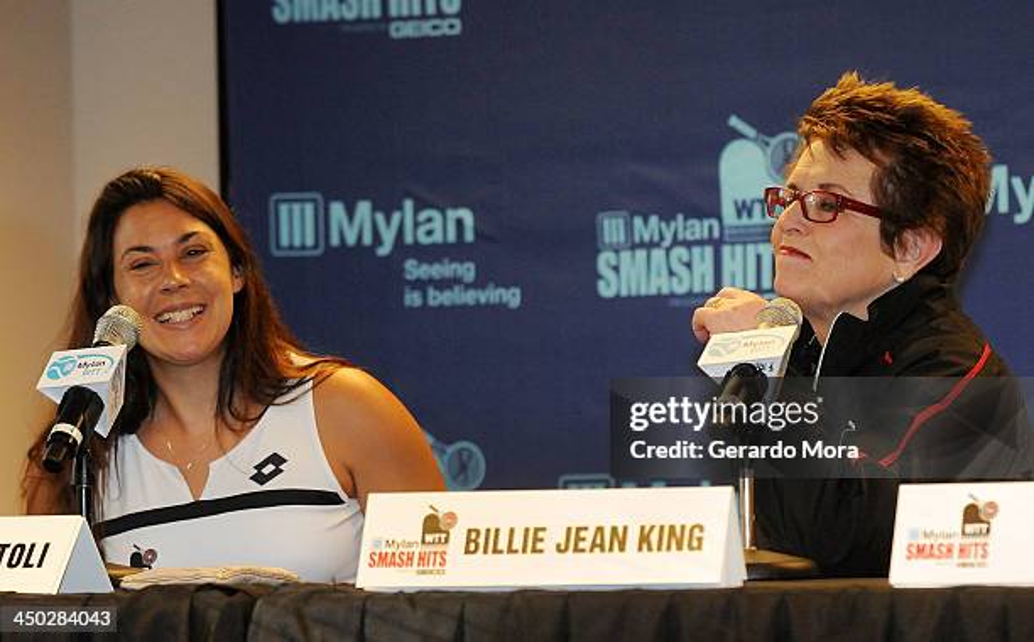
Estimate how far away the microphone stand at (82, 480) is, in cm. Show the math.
Edges: (85, 435), (90, 526)
True size across the view ≈ 10.9 cm
Size in the image = sqrt((90 - 85)^2 + (526 - 435)^2) = 91 px
Focal length ≈ 4130 px
Distance from the camera = focal length * true size / size in the image = 4130 * 10.9 / 91 = 494.7 cm
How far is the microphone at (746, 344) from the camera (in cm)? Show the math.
Edges: (700, 370), (800, 309)
True size across the view ≈ 13.4 cm
Size in the image = sqrt((800 - 700)^2 + (370 - 309)^2) = 117 px
Distance from the camera = focal length * true size / size in the image = 4130 * 13.4 / 117 = 473.0 cm
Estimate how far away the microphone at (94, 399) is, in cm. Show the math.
Edges: (98, 319), (61, 471)
True size across the view ≈ 18.6 cm
Size in the image = sqrt((98 - 61)^2 + (471 - 319)^2) = 156 px
Distance from the camera = focal length * true size / size in the image = 4130 * 18.6 / 156 = 492.4 cm
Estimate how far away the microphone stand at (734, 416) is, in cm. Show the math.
Edges: (734, 365), (788, 580)
True size across the view ≈ 25.3 cm
Size in the image = sqrt((788 - 734)^2 + (580 - 365)^2) = 222 px
Distance from the camera = focal length * true size / size in the image = 4130 * 25.3 / 222 = 470.7 cm
